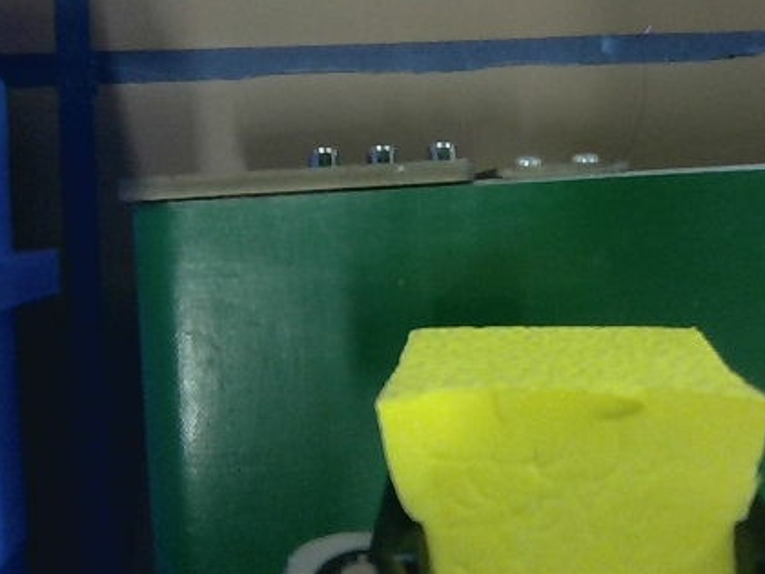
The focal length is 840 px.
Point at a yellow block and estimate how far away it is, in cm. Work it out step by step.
Position in the image: (574, 467)
Endpoints: (390, 474), (756, 474)
Span in pixels = 756 - 390 = 366 px
True span ≈ 5.9 cm
Depth = focal length * true span / span in pixels = 840 * 5.9 / 366 = 13.5 cm
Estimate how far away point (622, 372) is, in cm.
14.2
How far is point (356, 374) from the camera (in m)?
0.192
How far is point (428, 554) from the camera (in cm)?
13.5
